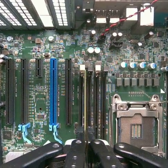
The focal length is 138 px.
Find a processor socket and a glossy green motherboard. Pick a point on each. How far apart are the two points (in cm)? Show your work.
Processor socket: pixel (136, 127), depth: about 19.3 cm
Glossy green motherboard: pixel (70, 45), depth: about 19.6 cm
Offset in the image plane: about 14.9 cm
Depth offset = 19.6 - 19.3 = 0.3 cm
Distance = sqrt(offset in the image plane^2 + depth offset^2) = sqrt(14.9^2 + 0.3^2) = 14.9 cm
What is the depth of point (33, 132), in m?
0.20
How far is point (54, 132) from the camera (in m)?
0.18
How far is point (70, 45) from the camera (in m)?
0.20
